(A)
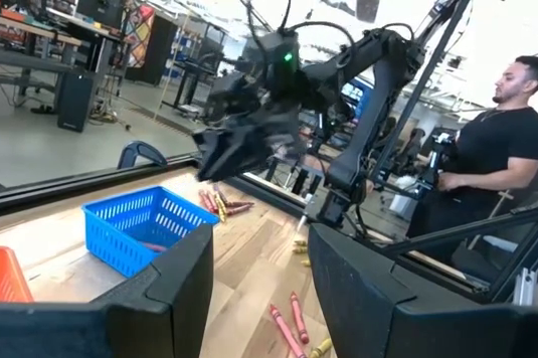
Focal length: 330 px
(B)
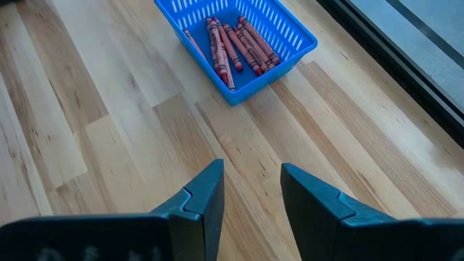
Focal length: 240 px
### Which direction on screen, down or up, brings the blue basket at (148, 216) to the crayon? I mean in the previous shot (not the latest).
down

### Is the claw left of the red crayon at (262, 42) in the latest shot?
yes

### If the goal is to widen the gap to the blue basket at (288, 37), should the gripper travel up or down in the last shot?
down

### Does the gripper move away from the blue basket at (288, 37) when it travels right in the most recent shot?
no

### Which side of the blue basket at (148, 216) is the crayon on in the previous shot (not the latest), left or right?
right

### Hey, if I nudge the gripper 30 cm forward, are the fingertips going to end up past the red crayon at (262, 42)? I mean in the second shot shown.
yes

